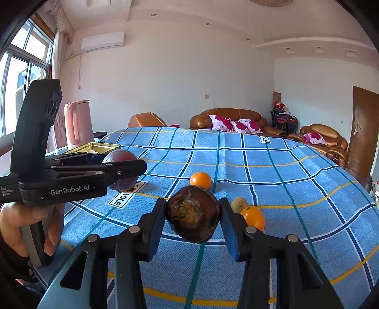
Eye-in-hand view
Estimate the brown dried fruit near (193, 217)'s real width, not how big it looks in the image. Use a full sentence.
To grasp the brown dried fruit near (193, 217), the gripper must open about 4.0 cm.
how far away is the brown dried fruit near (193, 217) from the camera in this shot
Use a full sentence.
Seen from the camera, the brown dried fruit near (193, 217) lies at a depth of 9.5 cm.
